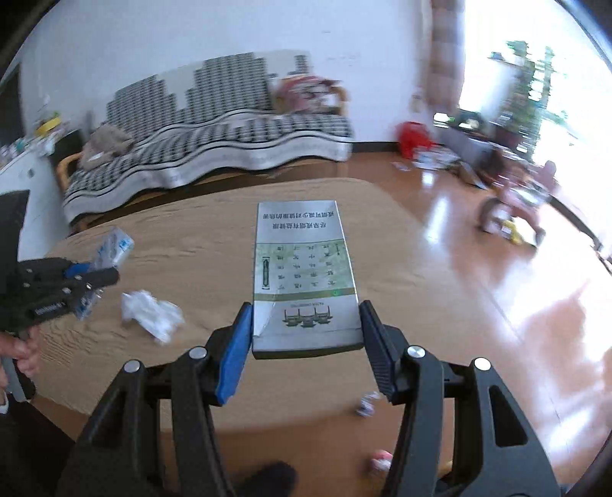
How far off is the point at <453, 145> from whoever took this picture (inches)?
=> 75.5 in
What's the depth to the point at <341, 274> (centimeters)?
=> 13.3 cm
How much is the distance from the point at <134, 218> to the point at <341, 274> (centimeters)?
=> 63.5 cm
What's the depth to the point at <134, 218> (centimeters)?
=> 51.4 cm
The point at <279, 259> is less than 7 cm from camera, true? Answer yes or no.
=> no
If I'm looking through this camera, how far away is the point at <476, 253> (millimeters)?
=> 1022 mm
